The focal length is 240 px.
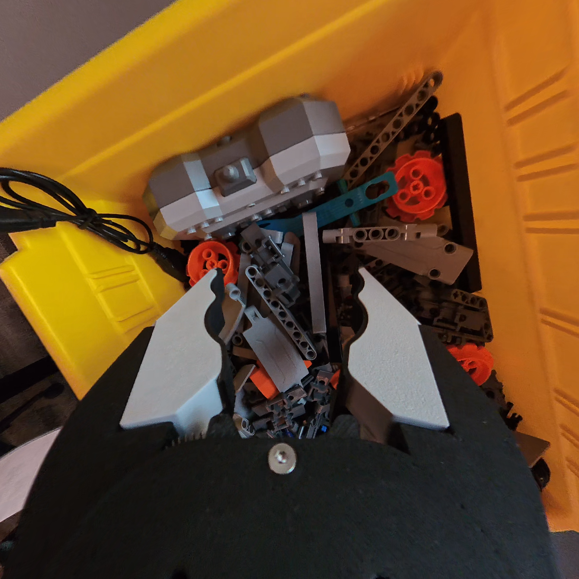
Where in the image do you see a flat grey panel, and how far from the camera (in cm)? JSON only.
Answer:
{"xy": [275, 347], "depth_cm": 15.4}

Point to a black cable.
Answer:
(78,216)

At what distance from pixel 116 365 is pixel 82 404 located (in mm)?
13

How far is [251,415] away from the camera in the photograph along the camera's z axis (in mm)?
177

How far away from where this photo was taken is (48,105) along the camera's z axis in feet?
0.243

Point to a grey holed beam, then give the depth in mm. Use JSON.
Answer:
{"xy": [282, 316], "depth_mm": 152}

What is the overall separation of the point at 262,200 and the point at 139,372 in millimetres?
89

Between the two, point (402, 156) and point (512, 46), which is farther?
point (402, 156)

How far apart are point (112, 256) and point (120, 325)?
0.037m

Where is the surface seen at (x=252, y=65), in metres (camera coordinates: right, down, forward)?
(-0.013, -0.077, 0.084)

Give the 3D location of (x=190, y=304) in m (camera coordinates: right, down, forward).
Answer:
(-0.041, 0.006, 0.101)

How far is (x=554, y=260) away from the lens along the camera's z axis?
0.104m

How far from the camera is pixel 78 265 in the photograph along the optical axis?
0.370 ft

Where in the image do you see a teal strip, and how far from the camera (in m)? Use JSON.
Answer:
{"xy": [354, 200], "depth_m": 0.138}

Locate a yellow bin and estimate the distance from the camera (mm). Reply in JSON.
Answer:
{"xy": [219, 69], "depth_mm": 81}

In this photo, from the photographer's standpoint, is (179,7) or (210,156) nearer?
(179,7)

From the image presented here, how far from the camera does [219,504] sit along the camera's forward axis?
44mm

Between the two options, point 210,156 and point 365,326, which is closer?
point 365,326

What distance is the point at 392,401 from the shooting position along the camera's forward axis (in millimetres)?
64

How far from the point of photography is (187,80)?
0.264 feet

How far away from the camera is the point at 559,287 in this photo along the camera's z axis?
0.346ft

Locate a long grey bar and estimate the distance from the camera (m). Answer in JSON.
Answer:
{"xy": [313, 275], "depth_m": 0.140}

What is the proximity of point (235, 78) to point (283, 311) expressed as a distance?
11.2cm
